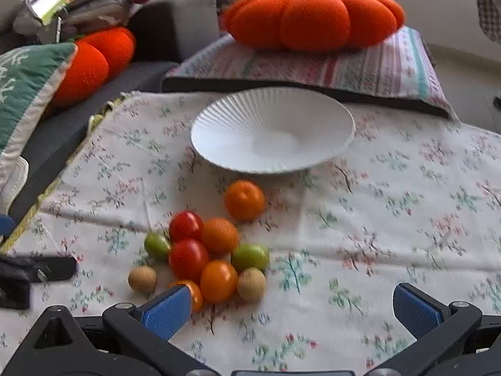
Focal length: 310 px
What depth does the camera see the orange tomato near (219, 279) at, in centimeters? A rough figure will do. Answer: It's 25 centimeters away.
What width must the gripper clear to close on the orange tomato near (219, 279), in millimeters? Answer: I'd put it at 31 millimeters.
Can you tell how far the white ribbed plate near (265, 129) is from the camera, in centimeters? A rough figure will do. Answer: Looks like 44 centimeters.
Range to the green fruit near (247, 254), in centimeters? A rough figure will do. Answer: Its depth is about 27 centimeters.
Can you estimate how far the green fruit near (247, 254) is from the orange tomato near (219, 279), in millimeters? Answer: Just about 35 millimeters.
